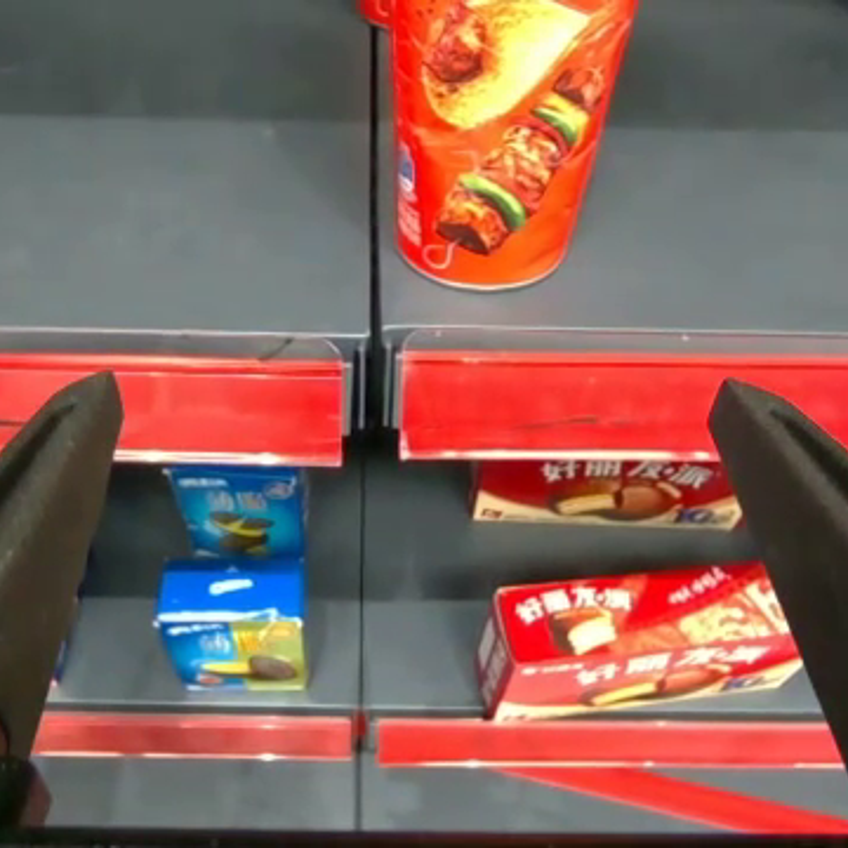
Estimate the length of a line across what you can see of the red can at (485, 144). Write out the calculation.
Physical size ≈ 6.5 cm
Edge pixels: (396, 144), (597, 144)
Apparent size = 597 − 396 = 201 px
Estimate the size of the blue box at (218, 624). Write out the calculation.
Physical size ≈ 9.3 cm
Edge pixels: (156, 624), (302, 624)
Apparent size = 302 − 156 = 146 px
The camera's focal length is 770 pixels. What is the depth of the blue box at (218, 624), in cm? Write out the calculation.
Depth = focal length × physical size / apparent size = 770 × 9.3 / 146 = 49.0 cm
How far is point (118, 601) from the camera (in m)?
0.60
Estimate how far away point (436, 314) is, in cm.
27.2
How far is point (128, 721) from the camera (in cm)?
56.0
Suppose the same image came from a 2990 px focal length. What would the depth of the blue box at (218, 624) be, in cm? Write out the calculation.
Depth = focal length × physical size / apparent size = 2990 × 9.3 / 146 = 190.5 cm
